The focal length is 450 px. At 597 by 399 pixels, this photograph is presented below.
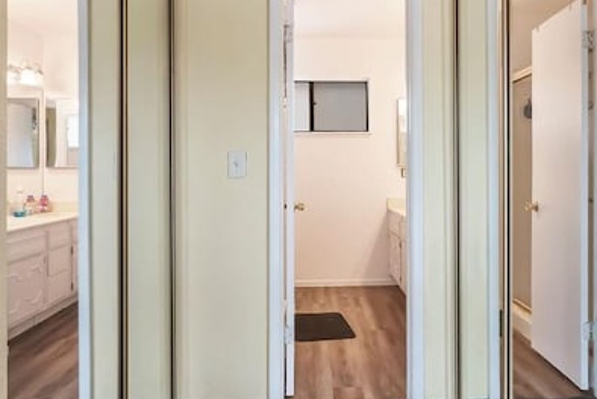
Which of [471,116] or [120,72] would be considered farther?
[471,116]

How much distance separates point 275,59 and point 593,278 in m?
1.56

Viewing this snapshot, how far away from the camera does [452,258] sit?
2.06 metres

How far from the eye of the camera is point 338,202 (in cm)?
437

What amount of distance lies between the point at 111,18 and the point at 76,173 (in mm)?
508

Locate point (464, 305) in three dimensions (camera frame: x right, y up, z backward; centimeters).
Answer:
(75, -47, -198)

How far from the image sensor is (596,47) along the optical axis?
3.05 ft

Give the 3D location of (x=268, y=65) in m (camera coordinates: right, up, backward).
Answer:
(-0.13, 0.62, -2.07)

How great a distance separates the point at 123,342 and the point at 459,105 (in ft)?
5.32

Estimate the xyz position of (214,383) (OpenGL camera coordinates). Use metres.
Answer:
(-0.38, -0.84, -2.17)

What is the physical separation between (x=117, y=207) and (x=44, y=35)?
0.60 metres

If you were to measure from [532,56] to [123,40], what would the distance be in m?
1.29

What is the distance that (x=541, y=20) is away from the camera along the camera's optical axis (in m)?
1.21

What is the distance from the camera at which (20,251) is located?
950mm

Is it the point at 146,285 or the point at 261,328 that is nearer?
the point at 146,285

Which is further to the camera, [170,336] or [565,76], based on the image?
[170,336]

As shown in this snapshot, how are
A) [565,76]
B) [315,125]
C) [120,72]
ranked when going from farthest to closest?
[315,125]
[120,72]
[565,76]

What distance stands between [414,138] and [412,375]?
1116mm

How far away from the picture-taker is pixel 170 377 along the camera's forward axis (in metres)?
2.04

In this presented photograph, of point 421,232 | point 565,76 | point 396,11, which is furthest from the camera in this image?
point 396,11

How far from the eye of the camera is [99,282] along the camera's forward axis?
53.7 inches

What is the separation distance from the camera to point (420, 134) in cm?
204

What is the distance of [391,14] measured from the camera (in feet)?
11.6
